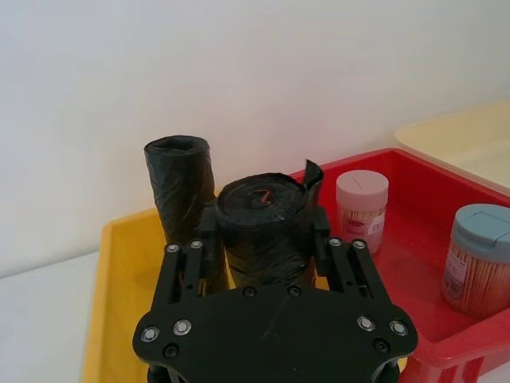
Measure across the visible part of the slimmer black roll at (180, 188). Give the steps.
Actual size ≈ 4.8 cm
Endpoints: (153, 194), (214, 183)
Size in the image = √((214 − 153)² + (194 − 183)²) = 62 px
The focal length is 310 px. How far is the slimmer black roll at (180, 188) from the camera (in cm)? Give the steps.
Distance = focal length × actual size ÷ size in the image = 310 × 4.8 ÷ 62 = 24.0 cm
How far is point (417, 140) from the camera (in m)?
0.50
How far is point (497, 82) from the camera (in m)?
0.52
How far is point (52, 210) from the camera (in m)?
0.35
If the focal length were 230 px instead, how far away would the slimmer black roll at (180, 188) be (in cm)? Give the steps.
Distance = focal length × actual size ÷ size in the image = 230 × 4.8 ÷ 62 = 17.8 cm
